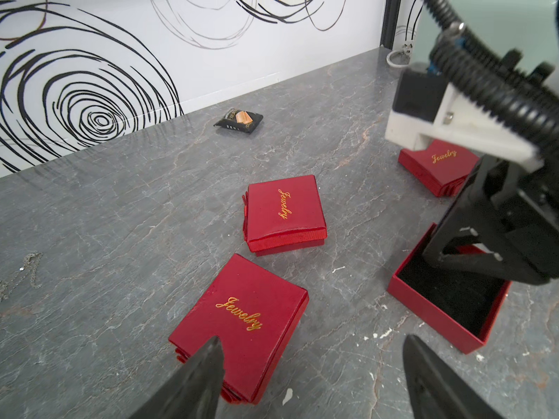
Sideways adjustment for the open red box at pixel 429,320? Answer in centimetres. Round it. Reply in plain English.
The left-right offset of the open red box at pixel 429,320 with respect to the end effector is 11 cm to the right.
The open red box at pixel 429,320: still ahead of the fingertips after they advance 7 cm in the direction they face? Yes or no?
yes
